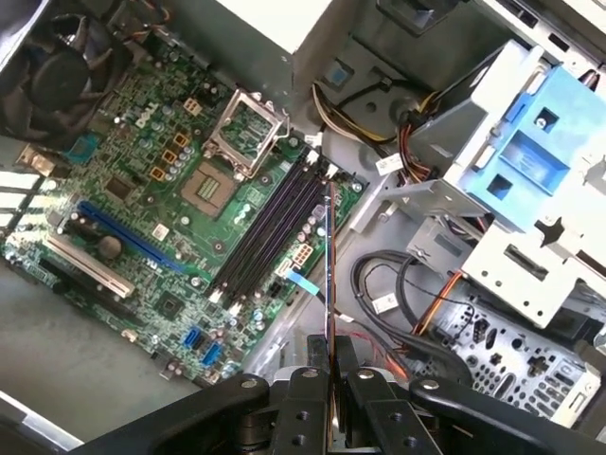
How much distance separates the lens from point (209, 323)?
34.9 cm

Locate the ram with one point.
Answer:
(329,274)

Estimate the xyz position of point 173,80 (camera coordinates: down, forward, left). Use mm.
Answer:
(-137, 337, 118)

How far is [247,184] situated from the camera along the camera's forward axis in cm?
34.4

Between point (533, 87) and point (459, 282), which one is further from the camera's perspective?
point (459, 282)

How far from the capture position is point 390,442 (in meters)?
0.078

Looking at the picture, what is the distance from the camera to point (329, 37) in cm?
26.0

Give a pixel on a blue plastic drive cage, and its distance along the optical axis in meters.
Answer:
[529, 156], 0.203 meters

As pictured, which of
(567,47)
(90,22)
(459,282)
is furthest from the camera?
(459,282)

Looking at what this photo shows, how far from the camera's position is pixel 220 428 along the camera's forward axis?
97mm

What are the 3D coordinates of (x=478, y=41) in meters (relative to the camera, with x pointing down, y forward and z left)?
(-0.127, 0.248, -0.117)

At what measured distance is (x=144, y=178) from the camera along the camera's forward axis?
0.340 m

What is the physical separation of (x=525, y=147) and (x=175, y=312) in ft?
1.001

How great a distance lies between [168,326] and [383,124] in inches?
10.97

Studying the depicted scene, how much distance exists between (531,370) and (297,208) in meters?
0.218

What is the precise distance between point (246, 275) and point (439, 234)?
0.566 feet

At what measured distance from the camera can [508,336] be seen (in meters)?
0.295

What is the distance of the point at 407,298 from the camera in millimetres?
367

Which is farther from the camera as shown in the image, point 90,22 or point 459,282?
point 459,282
